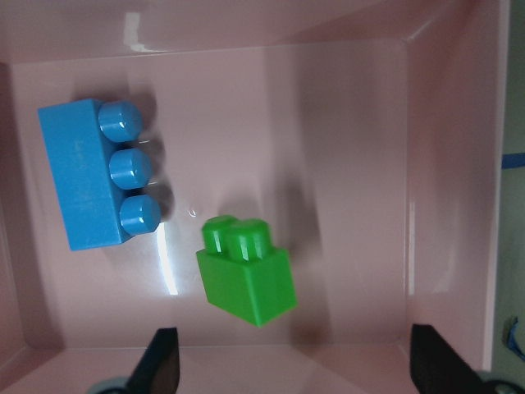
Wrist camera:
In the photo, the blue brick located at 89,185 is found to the left of the gripper.
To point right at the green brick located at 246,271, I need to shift 0.022 m to the left and 0.013 m up.
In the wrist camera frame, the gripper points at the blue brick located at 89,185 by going up.
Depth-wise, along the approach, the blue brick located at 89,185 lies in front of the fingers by 0.091 m.
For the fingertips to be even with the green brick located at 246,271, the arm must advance 0.053 m.
